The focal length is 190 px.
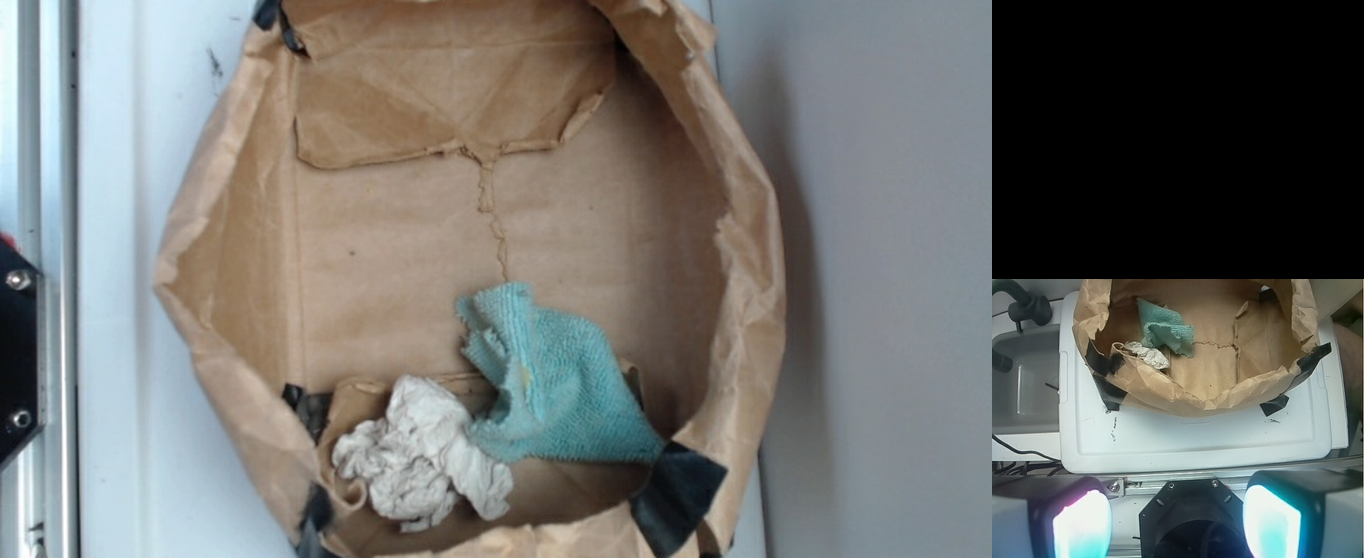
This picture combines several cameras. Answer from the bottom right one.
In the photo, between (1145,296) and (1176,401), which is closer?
(1176,401)

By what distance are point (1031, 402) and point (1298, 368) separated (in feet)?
1.449

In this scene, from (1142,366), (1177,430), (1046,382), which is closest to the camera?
(1142,366)

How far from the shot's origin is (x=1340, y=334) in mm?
289

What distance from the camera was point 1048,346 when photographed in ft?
1.127

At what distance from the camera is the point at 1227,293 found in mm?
288

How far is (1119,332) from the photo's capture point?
11.50 inches

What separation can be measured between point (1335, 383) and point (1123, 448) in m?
0.350

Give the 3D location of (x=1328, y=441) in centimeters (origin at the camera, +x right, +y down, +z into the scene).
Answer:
(24.7, 3.1, 27.8)

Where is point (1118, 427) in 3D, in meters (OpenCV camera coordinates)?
(-0.075, 0.010, 0.286)

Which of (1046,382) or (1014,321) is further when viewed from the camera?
(1046,382)

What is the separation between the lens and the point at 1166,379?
0.160m

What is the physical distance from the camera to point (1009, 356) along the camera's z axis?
35.4cm

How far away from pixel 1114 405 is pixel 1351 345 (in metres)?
0.400

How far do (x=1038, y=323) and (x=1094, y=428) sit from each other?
217 mm

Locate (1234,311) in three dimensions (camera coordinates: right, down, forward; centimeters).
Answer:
(10.3, -17.2, 29.1)

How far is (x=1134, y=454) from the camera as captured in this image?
0.283m

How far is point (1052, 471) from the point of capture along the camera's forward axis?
0.296m

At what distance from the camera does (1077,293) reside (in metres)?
0.310

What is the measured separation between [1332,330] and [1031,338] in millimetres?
527

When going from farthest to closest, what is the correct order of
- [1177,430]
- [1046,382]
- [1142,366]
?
1. [1046,382]
2. [1177,430]
3. [1142,366]

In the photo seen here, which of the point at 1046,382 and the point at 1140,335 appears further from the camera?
the point at 1046,382

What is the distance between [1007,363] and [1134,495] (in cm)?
26.0
